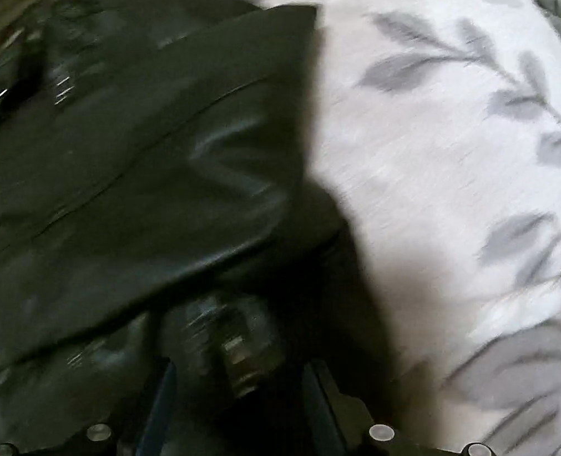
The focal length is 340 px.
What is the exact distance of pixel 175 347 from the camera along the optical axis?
0.408ft

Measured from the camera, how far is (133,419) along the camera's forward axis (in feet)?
0.23

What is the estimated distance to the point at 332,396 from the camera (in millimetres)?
87

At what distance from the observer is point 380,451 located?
6.5cm

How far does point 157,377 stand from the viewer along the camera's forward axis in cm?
9.1

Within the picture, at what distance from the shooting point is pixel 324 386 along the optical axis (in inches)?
3.59

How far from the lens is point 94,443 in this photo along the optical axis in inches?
2.35

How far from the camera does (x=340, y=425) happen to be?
0.08 meters
